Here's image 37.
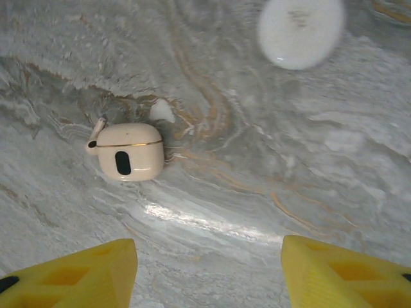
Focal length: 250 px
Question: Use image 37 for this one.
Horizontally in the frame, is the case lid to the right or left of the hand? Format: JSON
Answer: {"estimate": "left"}

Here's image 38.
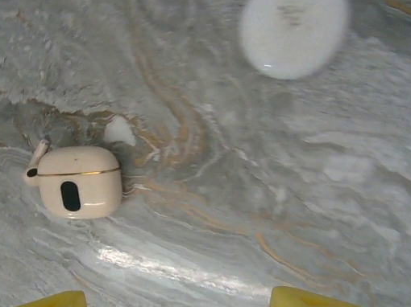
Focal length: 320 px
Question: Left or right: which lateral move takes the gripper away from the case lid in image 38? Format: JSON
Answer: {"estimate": "right"}

